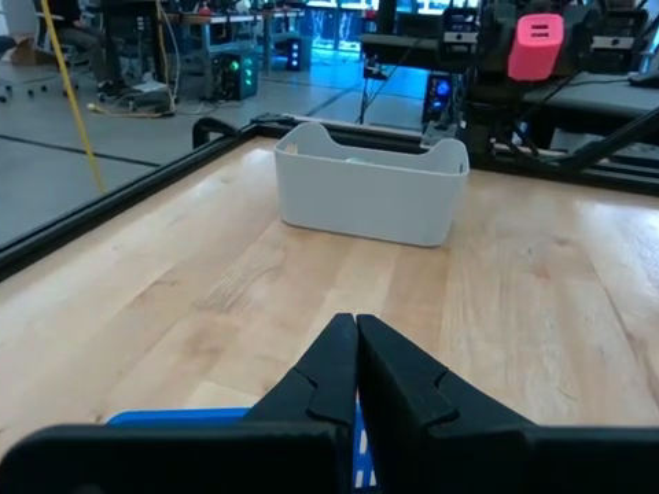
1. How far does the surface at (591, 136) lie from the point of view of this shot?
About 37.8 in.
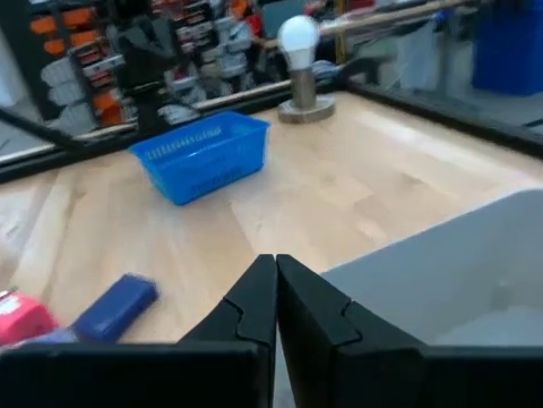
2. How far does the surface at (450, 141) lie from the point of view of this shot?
About 18.2 in.
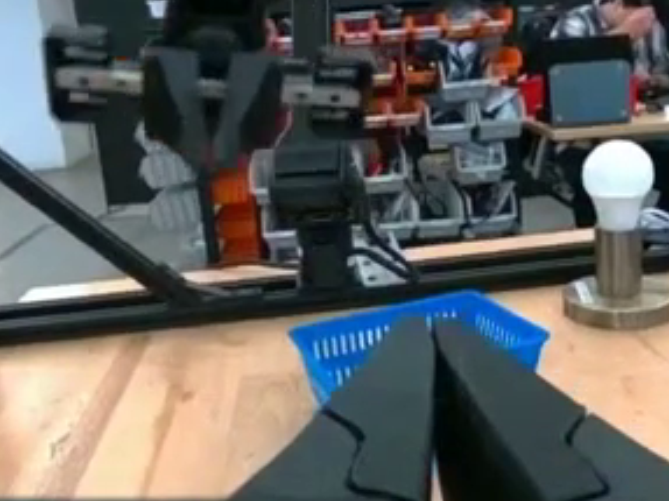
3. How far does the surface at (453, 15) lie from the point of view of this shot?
About 86.8 in.
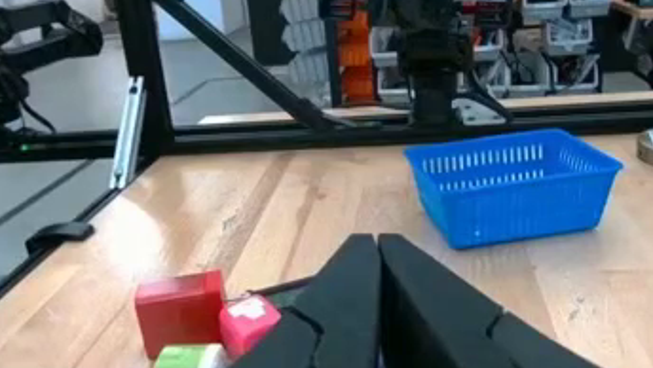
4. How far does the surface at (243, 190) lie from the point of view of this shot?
About 26.1 in.
